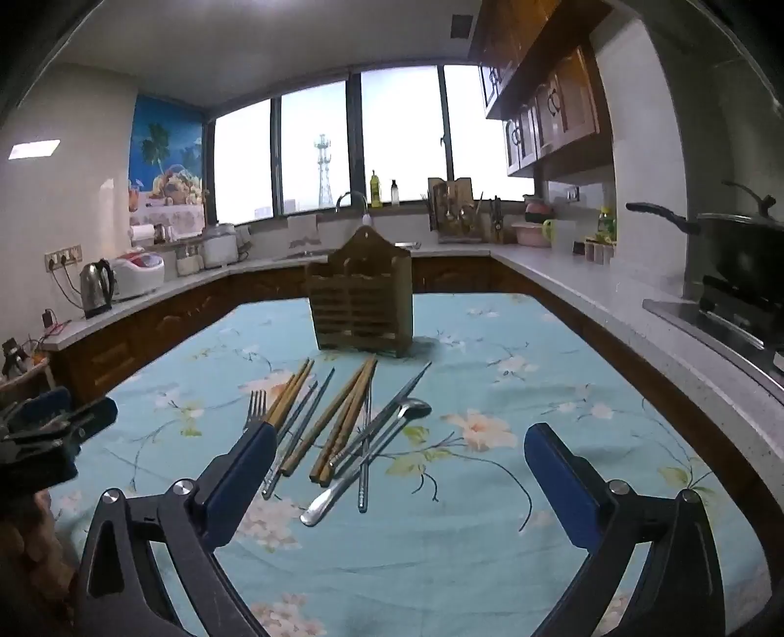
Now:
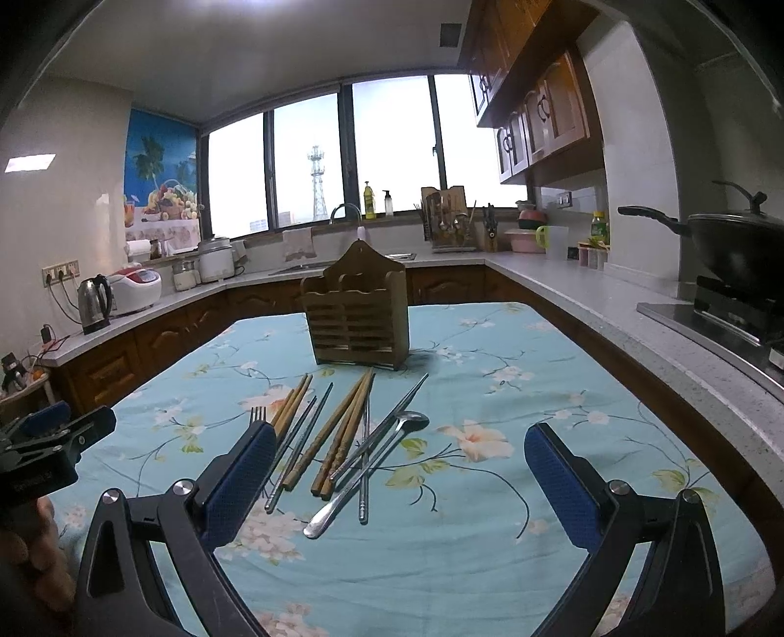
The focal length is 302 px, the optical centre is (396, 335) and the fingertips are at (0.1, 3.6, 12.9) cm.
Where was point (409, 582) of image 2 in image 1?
[409, 573]
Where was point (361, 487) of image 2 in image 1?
[361, 475]
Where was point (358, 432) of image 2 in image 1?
[360, 418]
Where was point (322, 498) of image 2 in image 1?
[321, 484]
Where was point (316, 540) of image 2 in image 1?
[314, 528]
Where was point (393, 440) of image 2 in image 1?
[395, 427]
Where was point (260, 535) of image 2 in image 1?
[256, 521]
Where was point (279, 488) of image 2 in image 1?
[277, 473]
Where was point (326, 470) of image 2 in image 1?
[325, 456]
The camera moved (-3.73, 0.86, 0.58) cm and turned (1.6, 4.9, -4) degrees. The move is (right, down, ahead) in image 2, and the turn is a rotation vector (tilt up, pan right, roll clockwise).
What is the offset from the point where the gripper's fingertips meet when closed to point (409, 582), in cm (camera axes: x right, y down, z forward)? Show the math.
Same point in image 1: (409, 573)
Lens distortion: too large to triangulate
Depth by eye: about 13.1 cm
Right of the camera: about 0.7 cm
Down from the camera: about 14.3 cm
From the fingertips = (right, down, depth) - fingertips = (0.7, 14.3, 13.1) - (0.1, 3.6, 12.9) = (0.6, 10.7, 0.2) cm
Is that point where the fingertips would close? no
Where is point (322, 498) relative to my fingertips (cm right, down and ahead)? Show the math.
Same point in image 1: (321, 484)
Lens distortion: too large to triangulate
Depth by eye: about 19.8 cm
Right of the camera: about -5.6 cm
Down from the camera: about 12.2 cm
From the fingertips = (right, down, depth) - fingertips = (-5.6, 12.2, 19.8) - (0.1, 3.6, 12.9) = (-5.7, 8.6, 6.9) cm
Is that point where the fingertips would close? no
